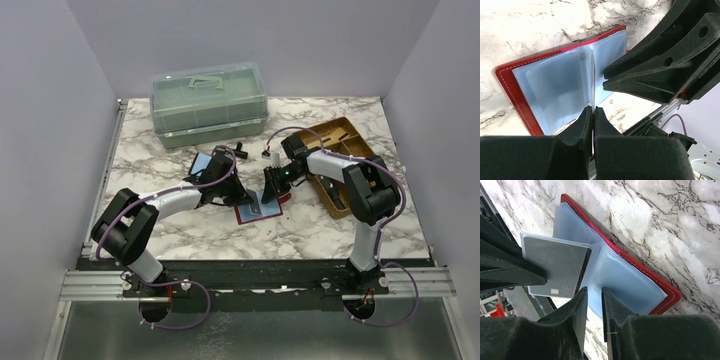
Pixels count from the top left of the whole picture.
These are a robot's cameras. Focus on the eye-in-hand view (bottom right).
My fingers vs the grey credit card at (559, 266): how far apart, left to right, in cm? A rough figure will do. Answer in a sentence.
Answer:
Lining my fingers up with the grey credit card at (559, 266) takes a sideways move of 3 cm to the left.
